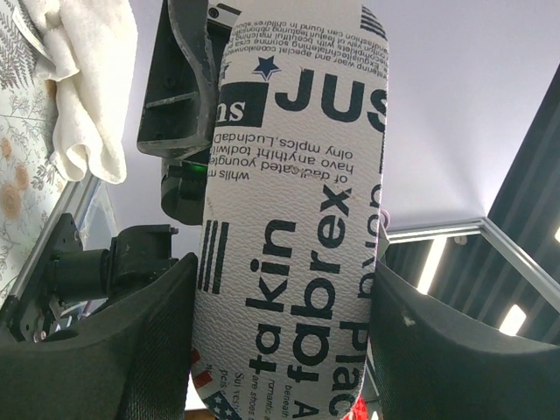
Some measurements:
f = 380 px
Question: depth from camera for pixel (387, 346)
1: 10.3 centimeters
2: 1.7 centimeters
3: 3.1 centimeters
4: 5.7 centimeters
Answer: 1: 10.3 centimeters

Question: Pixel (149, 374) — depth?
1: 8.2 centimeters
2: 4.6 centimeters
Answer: 1: 8.2 centimeters

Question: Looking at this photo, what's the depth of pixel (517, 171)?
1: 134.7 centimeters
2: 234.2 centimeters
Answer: 2: 234.2 centimeters

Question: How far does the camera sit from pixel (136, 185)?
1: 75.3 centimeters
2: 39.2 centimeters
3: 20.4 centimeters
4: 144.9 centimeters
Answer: 1: 75.3 centimeters

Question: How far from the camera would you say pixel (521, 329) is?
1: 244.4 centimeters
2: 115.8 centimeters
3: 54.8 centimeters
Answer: 1: 244.4 centimeters

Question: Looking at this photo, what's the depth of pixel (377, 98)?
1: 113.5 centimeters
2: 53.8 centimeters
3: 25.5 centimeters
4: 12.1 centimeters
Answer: 4: 12.1 centimeters

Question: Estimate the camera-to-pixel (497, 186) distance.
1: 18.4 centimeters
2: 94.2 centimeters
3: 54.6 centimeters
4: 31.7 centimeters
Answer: 2: 94.2 centimeters

